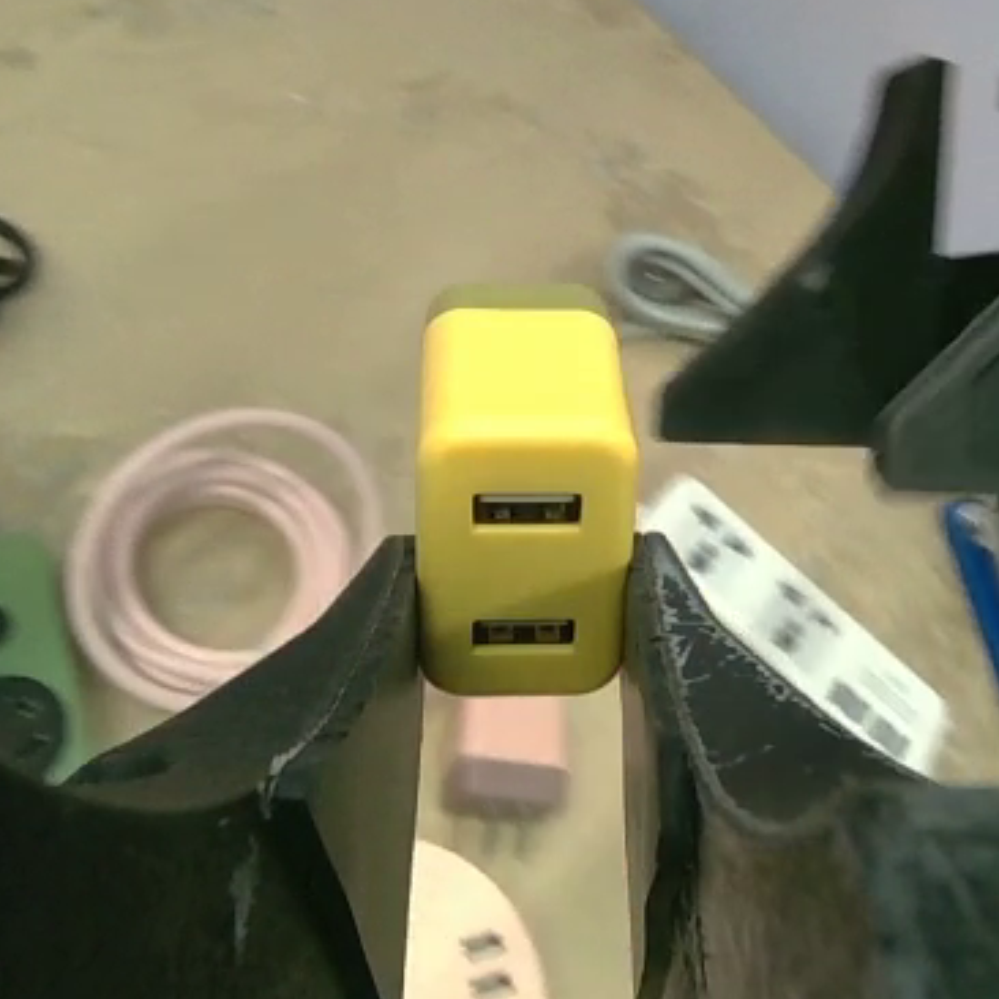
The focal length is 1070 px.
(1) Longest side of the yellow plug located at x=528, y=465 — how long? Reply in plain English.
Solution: That's around 5 centimetres.
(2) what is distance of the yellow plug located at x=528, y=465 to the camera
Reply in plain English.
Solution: I'd say 12 centimetres.
